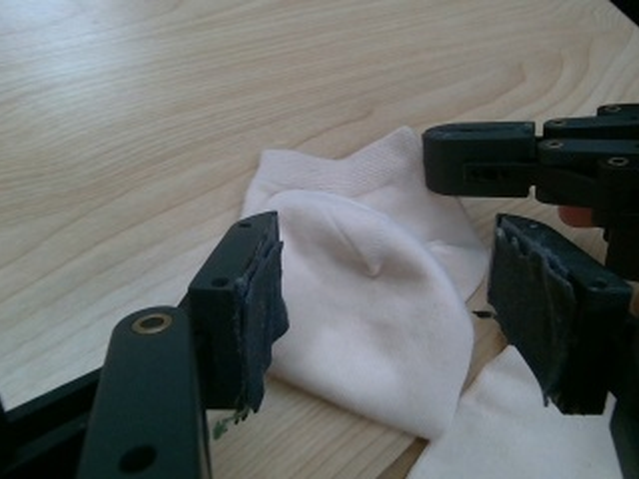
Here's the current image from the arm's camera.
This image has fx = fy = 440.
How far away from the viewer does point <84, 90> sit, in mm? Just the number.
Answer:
165
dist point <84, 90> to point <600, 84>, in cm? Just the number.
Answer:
31.8
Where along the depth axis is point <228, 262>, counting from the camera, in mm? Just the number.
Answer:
81
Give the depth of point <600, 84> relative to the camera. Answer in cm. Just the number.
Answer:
29.4
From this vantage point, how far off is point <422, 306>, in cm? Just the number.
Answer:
14.5
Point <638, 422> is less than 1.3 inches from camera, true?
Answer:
Nope
